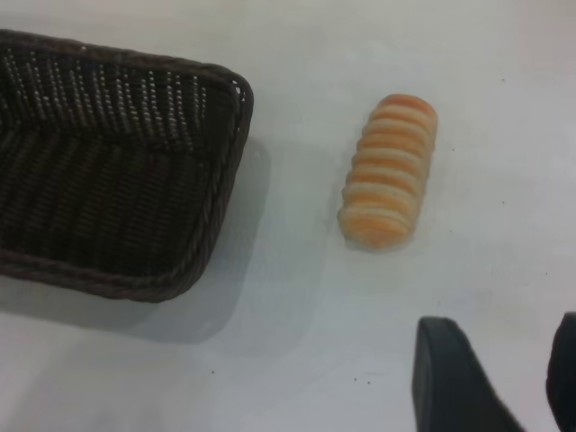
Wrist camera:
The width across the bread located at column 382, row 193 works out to 0.063 m.
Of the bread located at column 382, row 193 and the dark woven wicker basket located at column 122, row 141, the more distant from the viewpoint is the dark woven wicker basket.
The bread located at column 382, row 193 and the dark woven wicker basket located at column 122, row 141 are 0.244 m apart.
